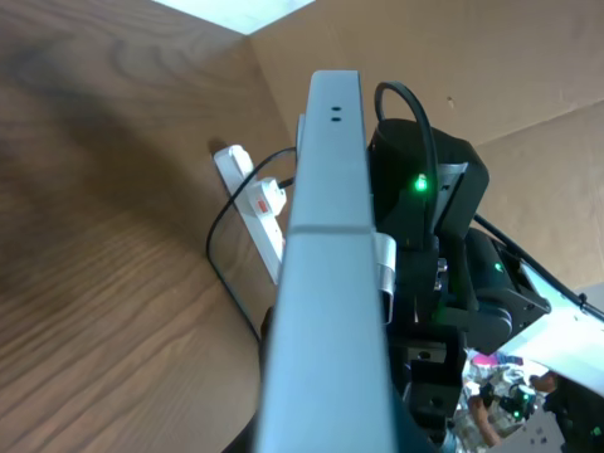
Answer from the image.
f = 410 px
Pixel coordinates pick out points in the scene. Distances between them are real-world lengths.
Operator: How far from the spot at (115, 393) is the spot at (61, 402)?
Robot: 1.6 in
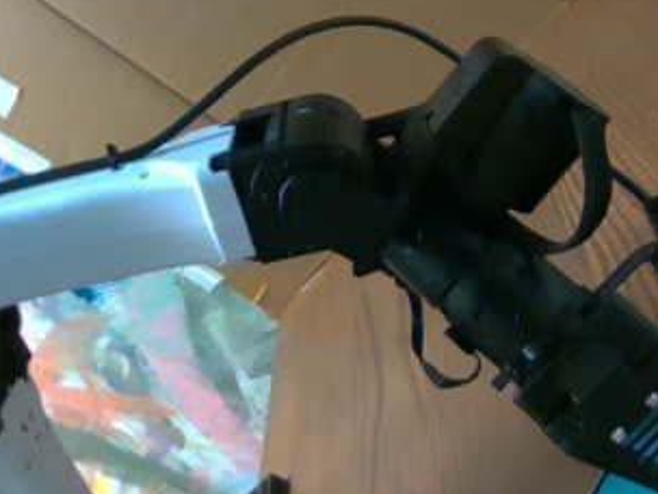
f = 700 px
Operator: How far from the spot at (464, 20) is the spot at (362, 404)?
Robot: 18.4 in
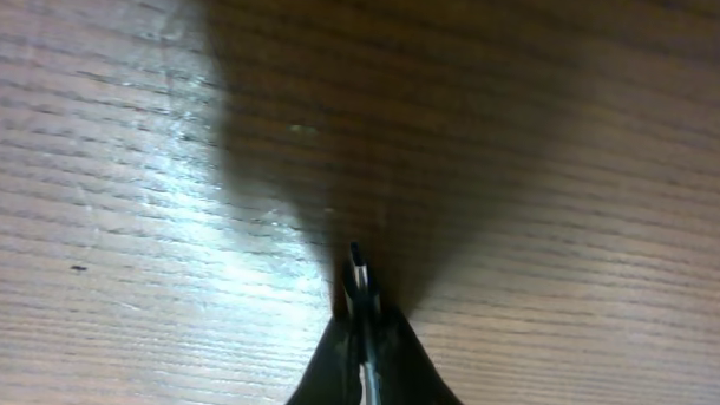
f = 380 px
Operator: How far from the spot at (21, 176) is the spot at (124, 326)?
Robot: 1.7 in
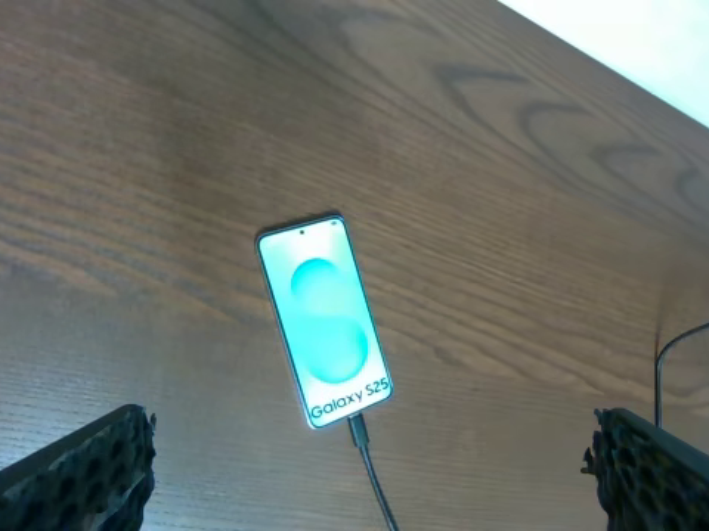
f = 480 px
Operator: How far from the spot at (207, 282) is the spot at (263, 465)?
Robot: 5.3 in
